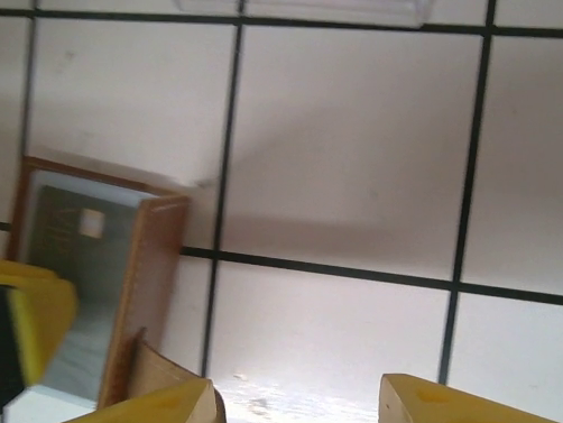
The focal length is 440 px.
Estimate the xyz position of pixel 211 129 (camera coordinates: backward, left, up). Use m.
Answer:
(-0.194, 0.030, 0.035)

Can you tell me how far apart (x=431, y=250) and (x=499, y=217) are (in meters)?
0.029

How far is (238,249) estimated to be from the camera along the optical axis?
0.623 ft

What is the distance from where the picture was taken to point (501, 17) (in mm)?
173

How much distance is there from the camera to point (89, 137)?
0.204 m

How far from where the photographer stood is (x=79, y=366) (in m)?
0.196

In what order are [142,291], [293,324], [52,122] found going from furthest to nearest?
[52,122]
[293,324]
[142,291]

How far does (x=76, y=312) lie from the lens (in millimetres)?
194

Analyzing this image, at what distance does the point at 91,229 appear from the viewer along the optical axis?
188 millimetres

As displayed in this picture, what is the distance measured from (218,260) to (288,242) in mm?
32

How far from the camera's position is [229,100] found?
19.2cm

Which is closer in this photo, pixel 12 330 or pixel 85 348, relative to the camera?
pixel 12 330

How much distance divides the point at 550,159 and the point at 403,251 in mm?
65

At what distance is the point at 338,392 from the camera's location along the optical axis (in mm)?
181

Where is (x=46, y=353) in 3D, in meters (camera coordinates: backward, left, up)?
(-0.148, 0.080, -0.049)

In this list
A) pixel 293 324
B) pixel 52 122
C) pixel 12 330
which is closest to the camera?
pixel 12 330

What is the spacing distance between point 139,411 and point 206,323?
0.391ft

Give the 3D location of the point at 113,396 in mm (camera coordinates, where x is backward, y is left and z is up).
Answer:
(-151, 59, -65)

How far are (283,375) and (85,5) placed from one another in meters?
0.187

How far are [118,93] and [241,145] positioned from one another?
0.062 meters

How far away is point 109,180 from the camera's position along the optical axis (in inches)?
7.93

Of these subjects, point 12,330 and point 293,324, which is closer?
point 12,330
